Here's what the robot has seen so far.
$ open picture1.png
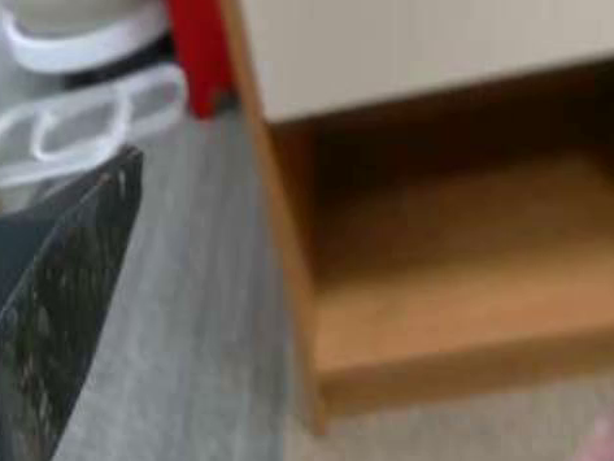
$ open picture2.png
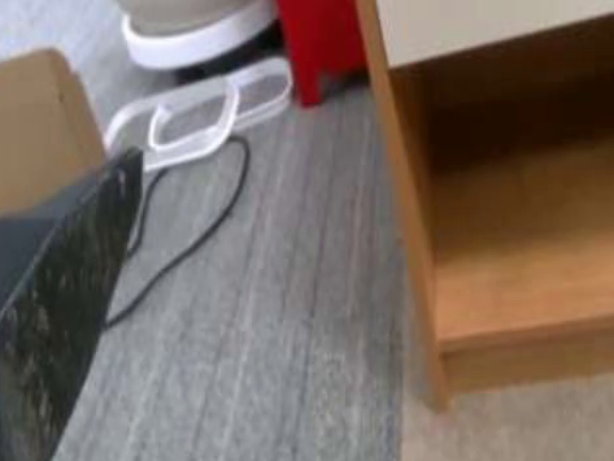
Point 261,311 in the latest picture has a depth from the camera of 75 cm.
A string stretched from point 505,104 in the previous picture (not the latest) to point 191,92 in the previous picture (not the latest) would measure 49 cm.
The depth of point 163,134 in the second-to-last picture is 102 cm.
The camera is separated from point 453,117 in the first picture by 77 cm.
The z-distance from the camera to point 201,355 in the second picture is 74 cm.
